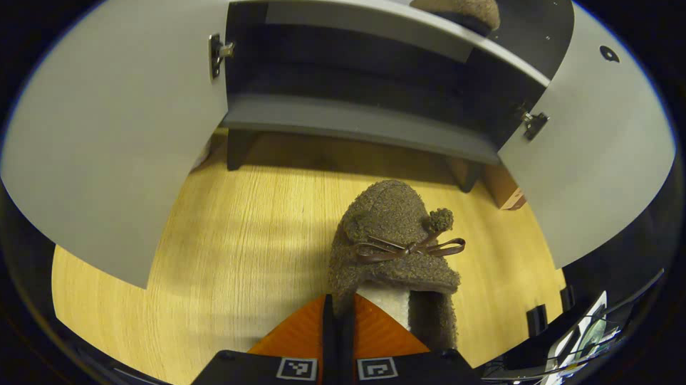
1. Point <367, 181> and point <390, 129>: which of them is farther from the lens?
Point <367, 181>
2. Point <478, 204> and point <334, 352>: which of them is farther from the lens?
Point <478, 204>
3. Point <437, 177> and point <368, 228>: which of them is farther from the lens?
Point <437, 177>
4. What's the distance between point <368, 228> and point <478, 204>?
405 mm
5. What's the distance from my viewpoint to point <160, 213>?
134 mm
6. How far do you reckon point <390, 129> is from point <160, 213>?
297 mm
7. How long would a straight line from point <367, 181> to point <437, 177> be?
167 mm
